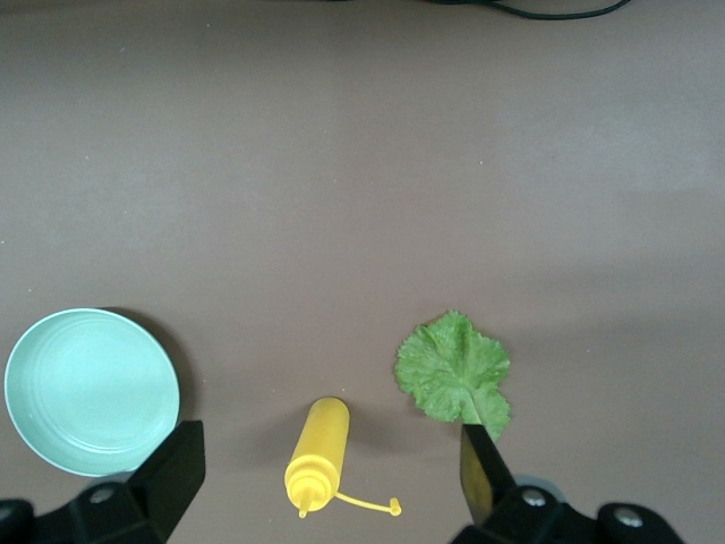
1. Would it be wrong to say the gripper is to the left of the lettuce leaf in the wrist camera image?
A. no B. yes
A
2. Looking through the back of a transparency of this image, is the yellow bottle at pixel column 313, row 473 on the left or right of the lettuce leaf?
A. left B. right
B
